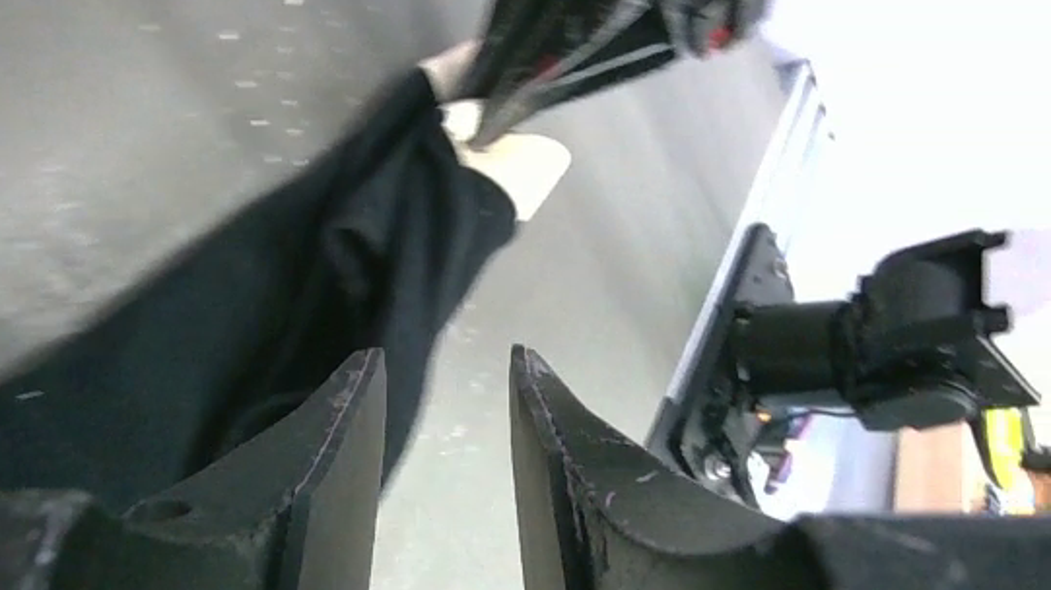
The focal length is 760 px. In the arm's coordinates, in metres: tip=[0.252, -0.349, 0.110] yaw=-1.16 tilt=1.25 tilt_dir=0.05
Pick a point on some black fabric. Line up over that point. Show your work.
Black fabric: at (358, 255)
Going straight down, the gripper lands at: (223, 387)
Offset right in the image ≈ 0.031 m
Offset up in the image ≈ 0.040 m
Image right, in the arm's axes = (cos(yaw), sin(yaw)) = (cos(-1.16), sin(-1.16)) = (0.399, -0.917)
Image up, in the arm's axes = (-sin(yaw), cos(yaw)) = (0.917, 0.399)
Move = offset right · image right + offset up · image up = 0.031 · (0.399, -0.917) + 0.040 · (0.917, 0.399) = (0.049, -0.012) m
Goal = tip + move = (0.252, -0.349) + (0.049, -0.012) = (0.301, -0.361) m
Distance to move = √(0.049² + (-0.012)²) = 0.050 m
Lined up already (within 0.02 m)? 0.050 ≥ 0.02, so no
